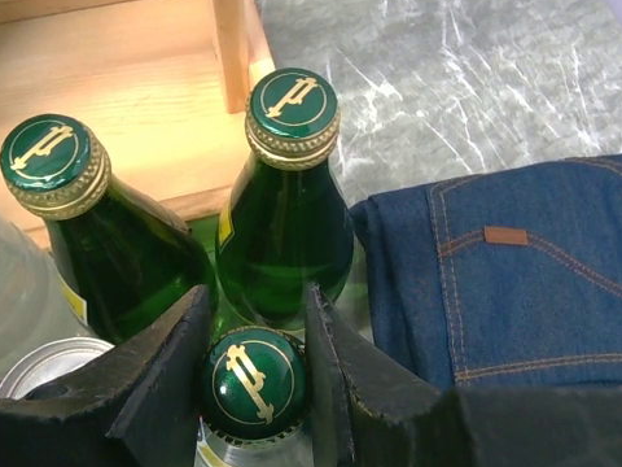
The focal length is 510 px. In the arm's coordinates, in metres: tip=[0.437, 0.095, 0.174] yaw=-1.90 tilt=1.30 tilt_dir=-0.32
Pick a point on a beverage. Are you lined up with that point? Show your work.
Beverage: at (254, 435)
Spot straight below the gripper: (272, 382)
Offset right in the picture ≈ 0.002 m
Offset up in the picture ≈ -0.038 m
Picture right, in the arm's axes = (cos(yaw), sin(yaw)) = (cos(-1.90), sin(-1.90)) = (-0.323, -0.946)
Picture up, in the arm's axes = (-sin(yaw), cos(yaw)) = (0.946, -0.323)
Move = offset right × picture right + offset up × picture up = 0.002 × (-0.323, -0.946) + (-0.038) × (0.946, -0.323) = (-0.037, 0.010) m
Goal = tip + move = (0.437, 0.095) + (-0.037, 0.010) = (0.400, 0.105) m
Length of the move = √((-0.037)² + 0.010²) = 0.038 m
Lined up (within 0.02 m)? 0.038 ≥ 0.02, so no
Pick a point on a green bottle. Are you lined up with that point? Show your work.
Green bottle: at (285, 231)
Spot straight below the gripper: (272, 382)
Offset right in the picture ≈ 0.009 m
Offset up in the picture ≈ 0.036 m
Picture right, in the arm's axes = (cos(yaw), sin(yaw)) = (cos(-1.90), sin(-1.90)) = (-0.323, -0.946)
Picture up, in the arm's axes = (-sin(yaw), cos(yaw)) = (0.946, -0.323)
Move = offset right × picture right + offset up × picture up = 0.009 × (-0.323, -0.946) + 0.036 × (0.946, -0.323) = (0.031, -0.020) m
Goal = tip + move = (0.437, 0.095) + (0.031, -0.020) = (0.468, 0.075) m
Length of the move = √(0.031² + (-0.020)²) = 0.037 m
Lined up (within 0.02 m)? 0.037 ≥ 0.02, so no
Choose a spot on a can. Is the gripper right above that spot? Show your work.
Can: at (64, 357)
Spot straight below the gripper: (272, 382)
Offset right in the picture ≈ -0.066 m
Offset up in the picture ≈ -0.012 m (measured parallel to the ground, though from here the point appears above the landing spot)
Picture right, in the arm's axes = (cos(yaw), sin(yaw)) = (cos(-1.90), sin(-1.90)) = (-0.323, -0.946)
Picture up, in the arm's axes = (-sin(yaw), cos(yaw)) = (0.946, -0.323)
Move = offset right × picture right + offset up × picture up = -0.066 × (-0.323, -0.946) + (-0.012) × (0.946, -0.323) = (0.010, 0.066) m
Goal = tip + move = (0.437, 0.095) + (0.010, 0.066) = (0.447, 0.161) m
Length of the move = √(0.010² + 0.066²) = 0.067 m
Lined up (within 0.02 m)? 0.067 ≥ 0.02, so no
